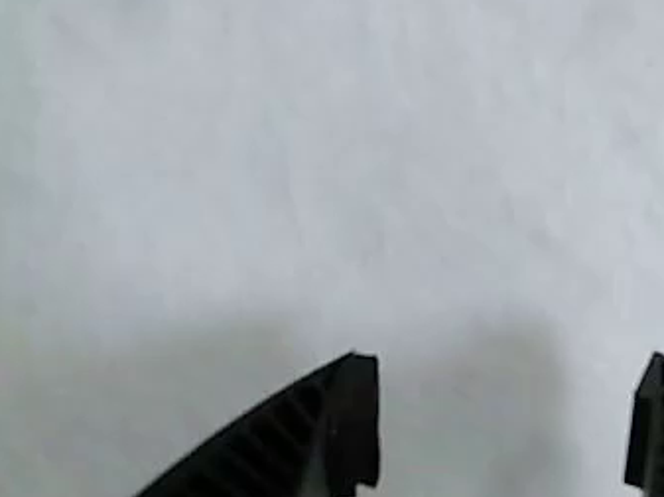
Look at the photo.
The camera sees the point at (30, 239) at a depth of 15.6cm.
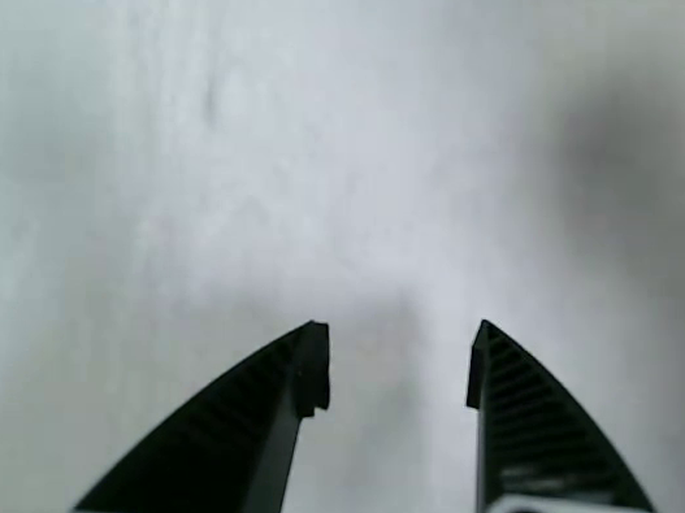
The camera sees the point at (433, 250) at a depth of 15.1cm.
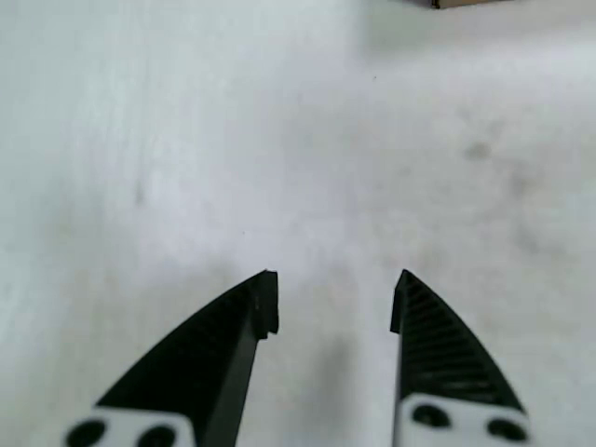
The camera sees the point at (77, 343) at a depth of 16.2cm.
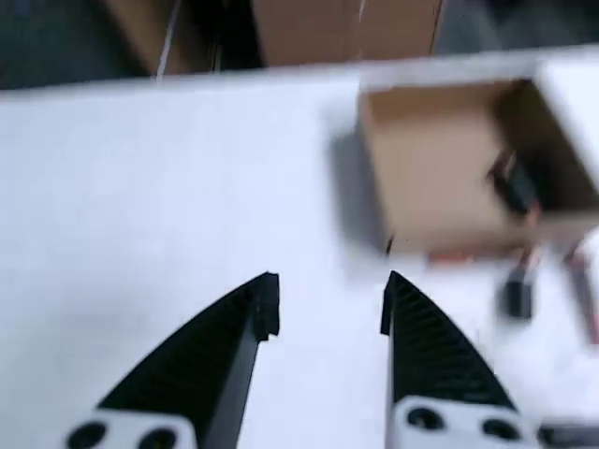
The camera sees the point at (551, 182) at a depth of 33.7cm.
